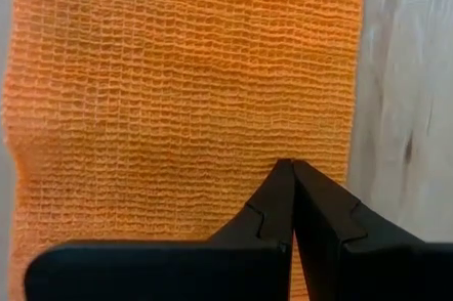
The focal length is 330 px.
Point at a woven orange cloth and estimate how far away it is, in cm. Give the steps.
Pixel: (180, 71)
Edge pixels: (3, 116), (351, 116)
Apparent span = 351 - 3 = 348 px
Physical span ≈ 10.5 cm
Depth = focal length · physical span / apparent span = 330 · 10.5 / 348 = 10.0 cm
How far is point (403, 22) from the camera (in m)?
0.114
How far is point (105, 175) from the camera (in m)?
0.101
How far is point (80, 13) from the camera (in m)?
0.093
